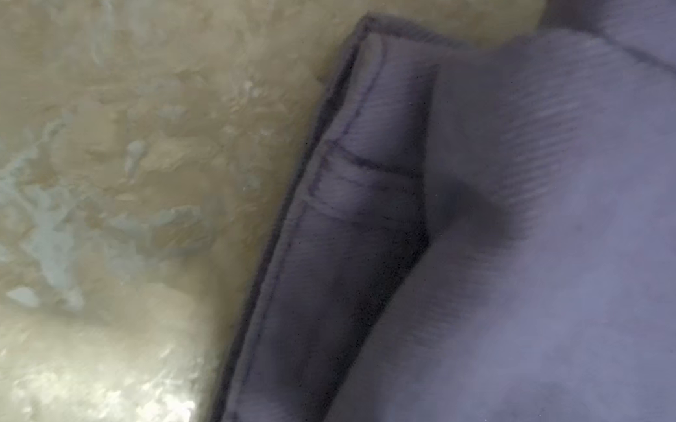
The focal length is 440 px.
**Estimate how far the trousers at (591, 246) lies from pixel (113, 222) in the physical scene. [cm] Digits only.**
10.8

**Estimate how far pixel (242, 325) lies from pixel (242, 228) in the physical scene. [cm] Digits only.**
2.4

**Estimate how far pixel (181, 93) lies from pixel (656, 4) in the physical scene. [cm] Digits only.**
9.9

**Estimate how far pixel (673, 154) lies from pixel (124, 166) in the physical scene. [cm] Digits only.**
12.1

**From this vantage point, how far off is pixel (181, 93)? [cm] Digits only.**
10.7

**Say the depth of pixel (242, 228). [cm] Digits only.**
11.6

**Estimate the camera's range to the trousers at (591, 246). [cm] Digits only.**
9.7

